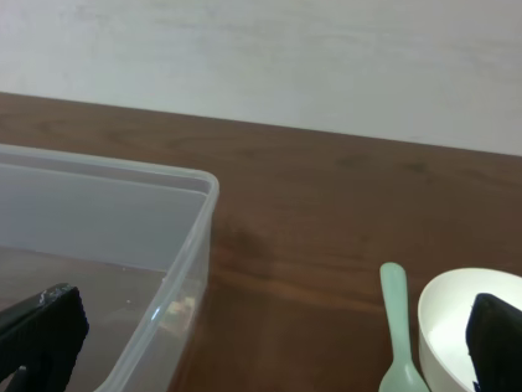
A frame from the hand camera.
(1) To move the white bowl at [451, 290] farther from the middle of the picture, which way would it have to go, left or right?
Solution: right
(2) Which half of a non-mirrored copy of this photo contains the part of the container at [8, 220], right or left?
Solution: left
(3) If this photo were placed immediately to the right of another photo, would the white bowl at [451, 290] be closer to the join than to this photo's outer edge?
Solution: no
